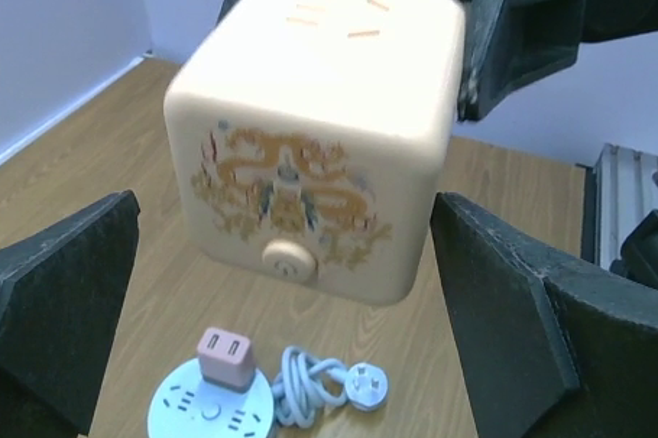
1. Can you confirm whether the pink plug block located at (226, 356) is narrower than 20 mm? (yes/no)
No
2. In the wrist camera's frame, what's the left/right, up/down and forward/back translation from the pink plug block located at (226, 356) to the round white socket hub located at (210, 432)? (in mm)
Left: 12 mm; down: 59 mm; back: 3 mm
